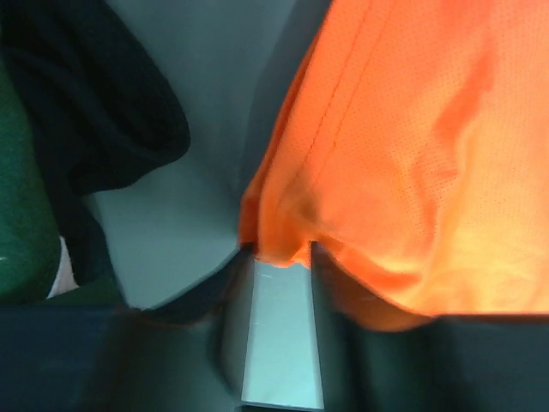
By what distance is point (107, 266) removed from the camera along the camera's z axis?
14.7 cm

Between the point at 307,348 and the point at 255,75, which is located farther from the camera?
the point at 307,348

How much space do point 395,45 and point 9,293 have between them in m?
0.126

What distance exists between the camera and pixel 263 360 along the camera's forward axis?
0.238 meters

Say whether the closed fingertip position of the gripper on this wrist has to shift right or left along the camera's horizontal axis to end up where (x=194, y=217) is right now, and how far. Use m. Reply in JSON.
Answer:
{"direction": "left", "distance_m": 0.038}

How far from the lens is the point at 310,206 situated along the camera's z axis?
140mm

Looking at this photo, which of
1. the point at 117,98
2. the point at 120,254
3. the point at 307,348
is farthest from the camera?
the point at 307,348

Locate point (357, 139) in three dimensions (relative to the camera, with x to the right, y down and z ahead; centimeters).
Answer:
(2.9, -2.5, 12.5)

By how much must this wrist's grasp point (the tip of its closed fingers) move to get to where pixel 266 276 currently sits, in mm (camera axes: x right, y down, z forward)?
(-8, 18, 28)

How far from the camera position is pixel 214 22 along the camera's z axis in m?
0.099

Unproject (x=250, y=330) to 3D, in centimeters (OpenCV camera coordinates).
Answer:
(-1.8, 7.7, 21.0)

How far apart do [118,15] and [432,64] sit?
9.8 cm

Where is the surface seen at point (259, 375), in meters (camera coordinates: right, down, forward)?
(-0.015, 0.128, 0.253)

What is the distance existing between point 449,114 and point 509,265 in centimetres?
9.8

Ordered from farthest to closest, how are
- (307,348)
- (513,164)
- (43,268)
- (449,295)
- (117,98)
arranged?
(307,348)
(449,295)
(513,164)
(117,98)
(43,268)

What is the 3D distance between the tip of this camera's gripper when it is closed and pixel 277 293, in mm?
48

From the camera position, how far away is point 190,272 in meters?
0.171

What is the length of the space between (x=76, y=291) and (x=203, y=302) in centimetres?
3.7

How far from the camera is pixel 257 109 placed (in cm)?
11.7

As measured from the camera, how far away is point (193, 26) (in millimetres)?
99

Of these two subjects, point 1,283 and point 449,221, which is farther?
point 449,221

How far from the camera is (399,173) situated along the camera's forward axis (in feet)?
0.436

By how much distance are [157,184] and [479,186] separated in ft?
0.441

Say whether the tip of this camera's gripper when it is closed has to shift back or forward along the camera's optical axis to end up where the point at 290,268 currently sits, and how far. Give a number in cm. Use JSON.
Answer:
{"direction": "forward", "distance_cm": 2.4}

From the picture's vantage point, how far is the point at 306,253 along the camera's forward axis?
0.155 meters

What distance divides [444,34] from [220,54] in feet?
0.230
